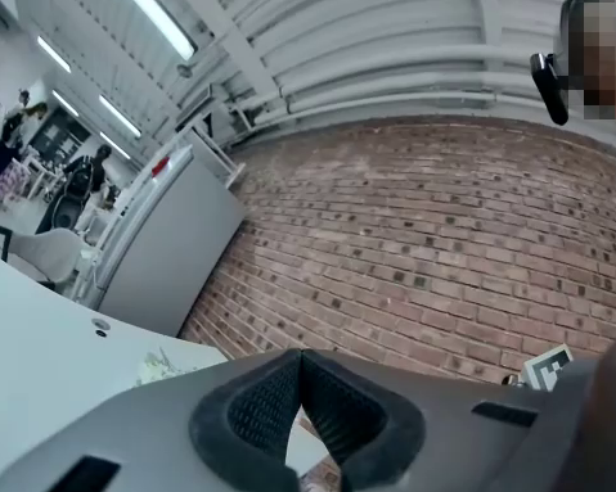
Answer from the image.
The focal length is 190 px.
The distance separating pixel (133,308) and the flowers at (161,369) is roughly 31 in.
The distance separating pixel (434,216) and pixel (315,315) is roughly 26 in.
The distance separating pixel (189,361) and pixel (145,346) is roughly 6 in.
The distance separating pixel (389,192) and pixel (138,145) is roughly 204 in.
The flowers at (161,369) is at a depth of 11 in.
